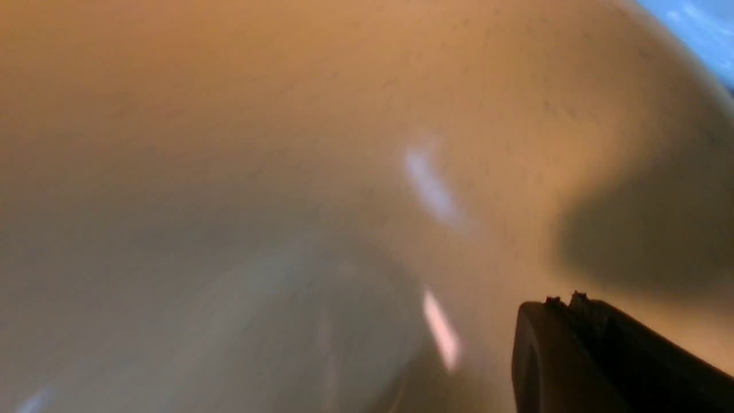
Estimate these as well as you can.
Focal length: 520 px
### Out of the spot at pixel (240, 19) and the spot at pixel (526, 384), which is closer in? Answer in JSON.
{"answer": "spot at pixel (526, 384)"}

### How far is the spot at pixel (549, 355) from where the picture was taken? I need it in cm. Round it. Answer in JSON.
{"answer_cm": 10}

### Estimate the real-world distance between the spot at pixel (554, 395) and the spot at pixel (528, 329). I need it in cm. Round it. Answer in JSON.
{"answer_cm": 3}

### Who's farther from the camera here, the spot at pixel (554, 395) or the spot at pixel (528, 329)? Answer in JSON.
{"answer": "spot at pixel (528, 329)"}

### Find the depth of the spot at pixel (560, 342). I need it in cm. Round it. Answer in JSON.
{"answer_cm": 10}

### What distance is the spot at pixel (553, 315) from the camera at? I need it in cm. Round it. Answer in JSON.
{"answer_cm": 11}

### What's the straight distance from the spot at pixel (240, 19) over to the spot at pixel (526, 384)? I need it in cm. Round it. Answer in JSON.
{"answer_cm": 14}

